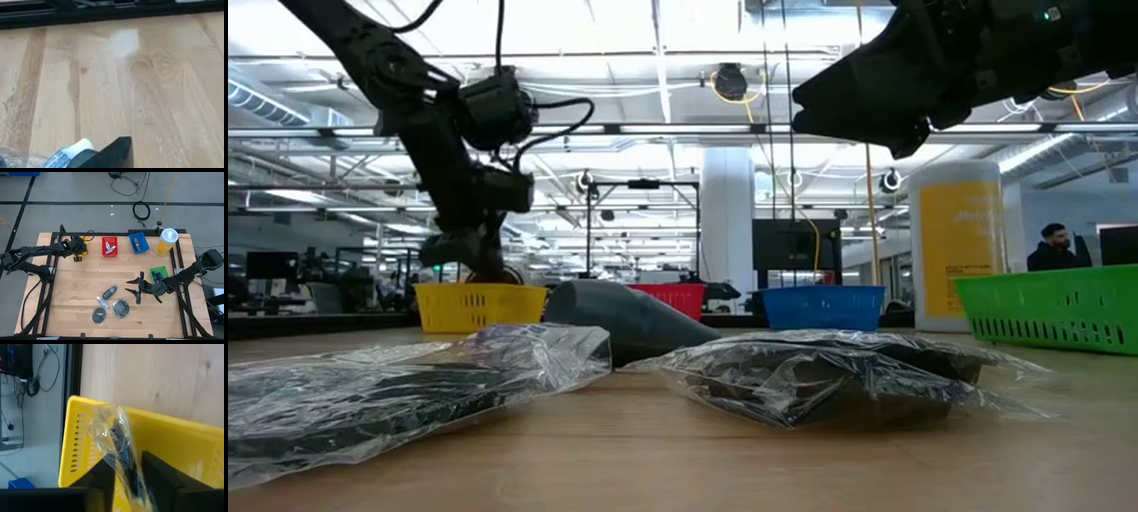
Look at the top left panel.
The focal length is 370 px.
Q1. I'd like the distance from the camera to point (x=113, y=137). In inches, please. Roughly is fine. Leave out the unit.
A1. 14

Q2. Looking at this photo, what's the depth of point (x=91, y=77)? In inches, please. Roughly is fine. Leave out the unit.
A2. 18

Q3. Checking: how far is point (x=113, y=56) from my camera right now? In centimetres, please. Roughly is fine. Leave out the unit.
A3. 49

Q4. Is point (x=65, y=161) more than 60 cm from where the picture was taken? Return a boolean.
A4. false

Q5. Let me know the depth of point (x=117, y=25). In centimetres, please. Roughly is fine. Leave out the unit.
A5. 57

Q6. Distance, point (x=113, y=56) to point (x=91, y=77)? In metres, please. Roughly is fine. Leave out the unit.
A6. 0.06

